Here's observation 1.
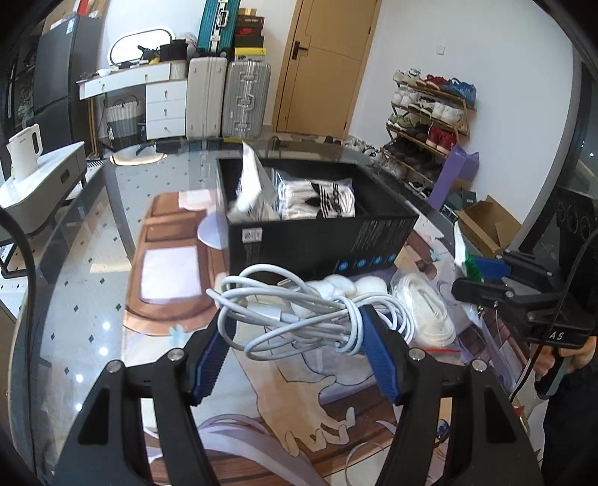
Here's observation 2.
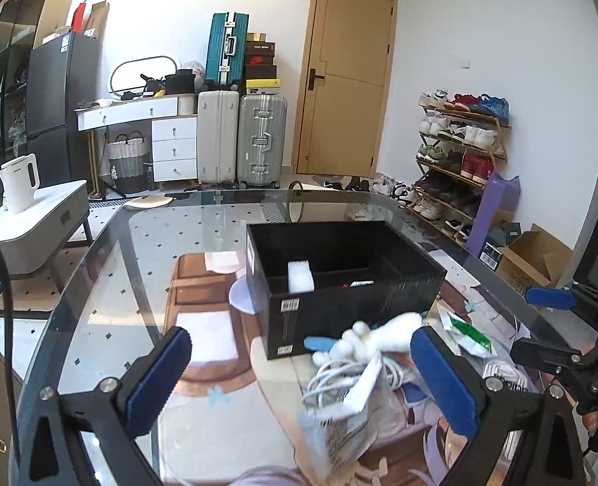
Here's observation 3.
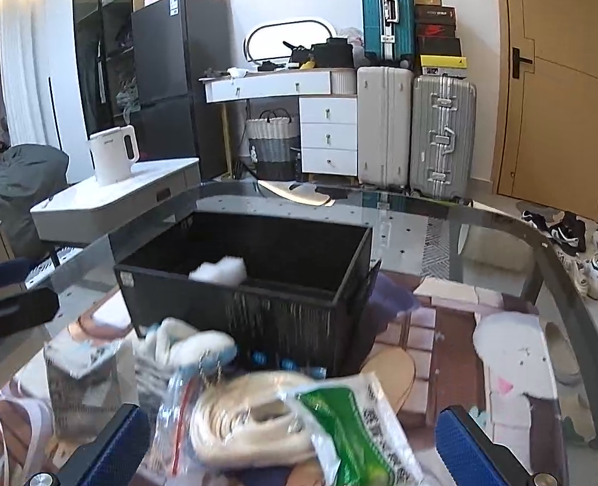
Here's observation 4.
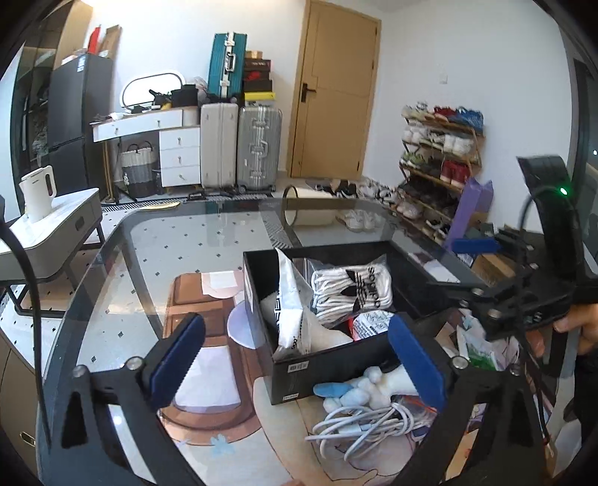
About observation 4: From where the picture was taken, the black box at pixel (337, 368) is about 14.5 centimetres away.
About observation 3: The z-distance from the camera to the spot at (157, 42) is 202.8 centimetres.
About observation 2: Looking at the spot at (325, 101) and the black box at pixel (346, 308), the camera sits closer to the black box at pixel (346, 308).
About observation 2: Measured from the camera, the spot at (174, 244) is 36.8 centimetres away.
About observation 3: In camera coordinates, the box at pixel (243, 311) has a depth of 21.1 centimetres.
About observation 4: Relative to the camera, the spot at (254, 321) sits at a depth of 17.7 centimetres.
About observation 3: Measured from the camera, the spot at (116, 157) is 125.9 centimetres away.
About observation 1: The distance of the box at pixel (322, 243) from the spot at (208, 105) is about 185.0 centimetres.
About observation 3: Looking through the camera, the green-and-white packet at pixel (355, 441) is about 15.7 centimetres away.
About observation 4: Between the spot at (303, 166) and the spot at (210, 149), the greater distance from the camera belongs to the spot at (303, 166).
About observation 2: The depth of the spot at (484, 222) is 124.1 centimetres.
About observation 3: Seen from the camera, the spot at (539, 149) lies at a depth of 190.6 centimetres.
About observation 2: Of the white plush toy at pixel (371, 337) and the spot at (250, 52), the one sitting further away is the spot at (250, 52).
